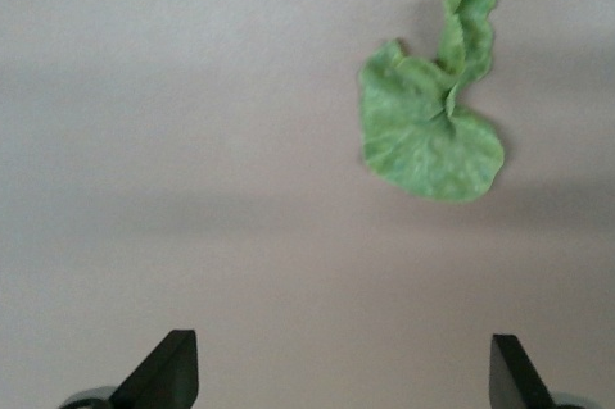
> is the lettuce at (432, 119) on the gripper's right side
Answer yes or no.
Yes.
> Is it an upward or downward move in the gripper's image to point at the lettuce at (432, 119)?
Up.
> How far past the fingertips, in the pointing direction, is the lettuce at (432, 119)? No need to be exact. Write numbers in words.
One hundred sixty-eight millimetres.
